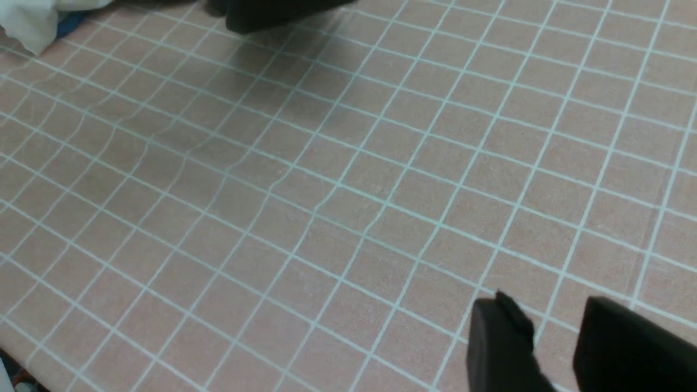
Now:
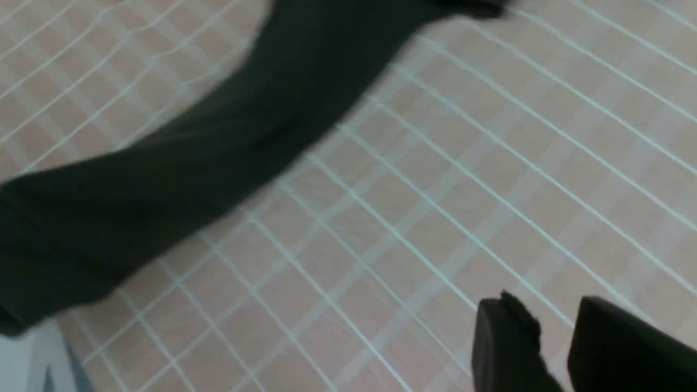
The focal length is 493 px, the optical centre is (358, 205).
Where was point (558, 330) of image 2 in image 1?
[448, 195]
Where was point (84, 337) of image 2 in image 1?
[24, 341]
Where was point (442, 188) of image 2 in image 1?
[328, 124]
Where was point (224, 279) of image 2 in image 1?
[151, 249]
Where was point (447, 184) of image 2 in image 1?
[332, 120]
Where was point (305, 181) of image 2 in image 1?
[210, 153]
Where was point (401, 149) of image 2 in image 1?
[288, 107]
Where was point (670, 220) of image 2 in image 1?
[511, 92]
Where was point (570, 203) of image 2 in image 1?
[432, 104]
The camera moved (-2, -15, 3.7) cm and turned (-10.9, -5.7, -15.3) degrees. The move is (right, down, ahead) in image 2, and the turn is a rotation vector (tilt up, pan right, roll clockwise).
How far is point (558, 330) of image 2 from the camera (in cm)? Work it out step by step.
Same point in image 1: (448, 195)
Lens distortion: small
Without the rotation = (448, 195) rotated by (10.9, 5.7, 15.3) degrees = (514, 132)
Shift in y = 132 − 330 = -198 px
Pixels from centre = 132 − 205 = -73 px
Depth = (focal length × move down − pixels from centre × move ahead) ÷ shift = (493 × (-15) − (-73) × 3.7) ÷ (-198) = (-7395 − (-270.1)) ÷ (-198) = -7124.9 ÷ (-198) = 36.0 cm
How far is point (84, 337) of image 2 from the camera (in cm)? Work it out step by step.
Same point in image 1: (24, 341)
Lens distortion: small
Without the rotation = (24, 341) rotated by (10.9, 5.7, 15.3) degrees = (86, 161)
Shift in y = 161 − 337 = -176 px
Pixels from centre = 161 − 205 = -44 px
Depth = (focal length × move down − pixels from centre × move ahead) ÷ shift = (493 × (-15) − (-44) × 3.7) ÷ (-176) = (-7395 − (-162.8)) ÷ (-176) = -7232.2 ÷ (-176) = 41.1 cm
